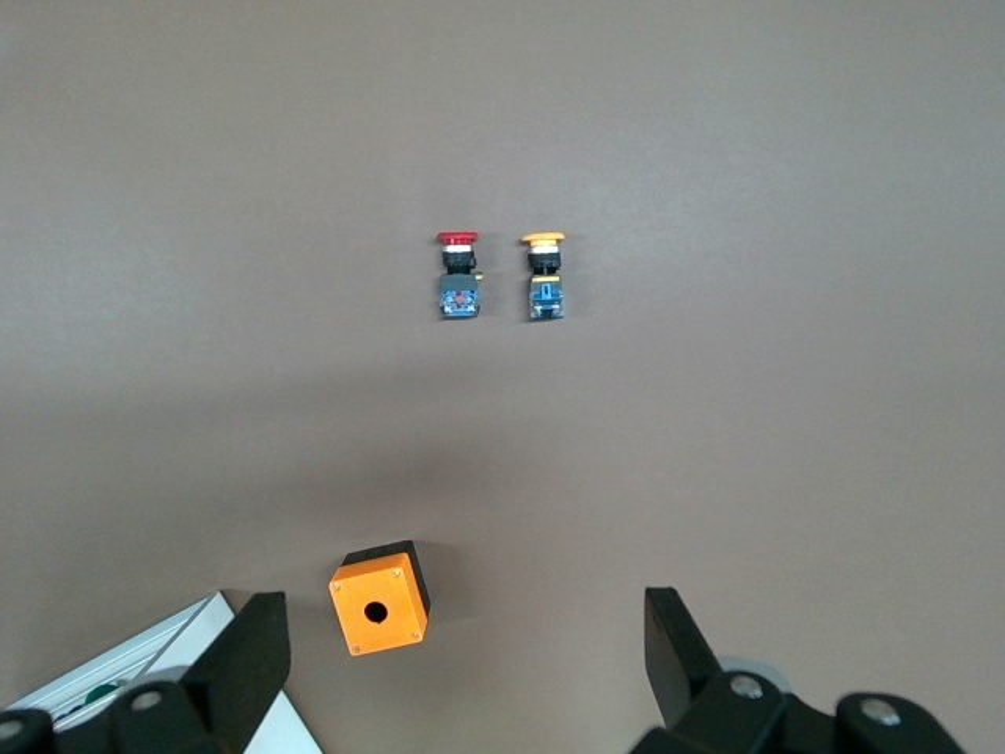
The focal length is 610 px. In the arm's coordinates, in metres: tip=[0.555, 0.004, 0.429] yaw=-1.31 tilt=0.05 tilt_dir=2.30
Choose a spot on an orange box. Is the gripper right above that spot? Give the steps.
Orange box: pixel (379, 588)
Where the gripper would land: (509, 379)
Offset right in the picture ≈ -0.120 m
Offset up in the picture ≈ -0.187 m
Picture right, in the arm's axes = (cos(yaw), sin(yaw)) = (cos(-1.31), sin(-1.31)) = (0.258, -0.966)
Picture up, in the arm's axes = (-sin(yaw), cos(yaw)) = (0.966, 0.258)
Move = offset right · picture right + offset up · picture up = -0.120 · (0.258, -0.966) + (-0.187) · (0.966, 0.258) = (-0.212, 0.068) m
Target = tip + move = (0.555, 0.004) + (-0.212, 0.068) = (0.343, 0.072) m
Length of the move = √((-0.212)² + 0.068²) = 0.223 m
Lined up (within 0.02 m)? 0.223 ≥ 0.02, so no
